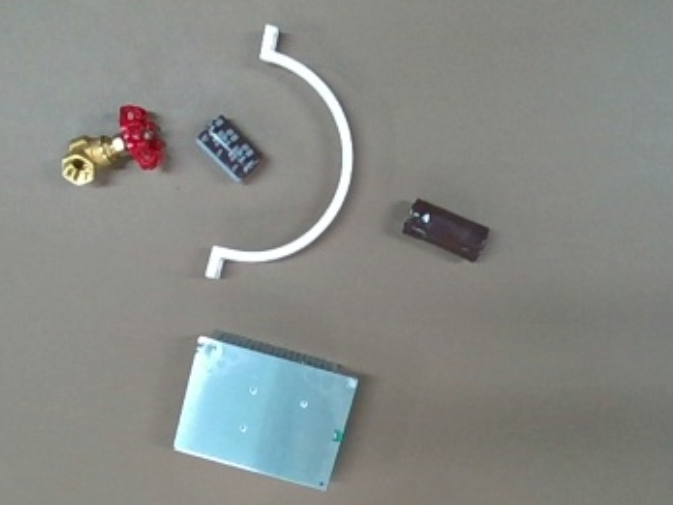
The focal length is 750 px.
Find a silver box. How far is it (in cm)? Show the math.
Location: (265, 409)
Opposite edges: (189, 388), (344, 430)
Size in the image = sqrt((344 - 189)^2 + (430 - 388)^2) = 161 px
Real size: about 12.8 cm
Depth = focal length * real size / size in the image = 750 * 12.8 / 161 = 59.6 cm
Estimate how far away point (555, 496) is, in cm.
63.7
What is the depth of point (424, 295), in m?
0.613
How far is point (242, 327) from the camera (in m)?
0.629
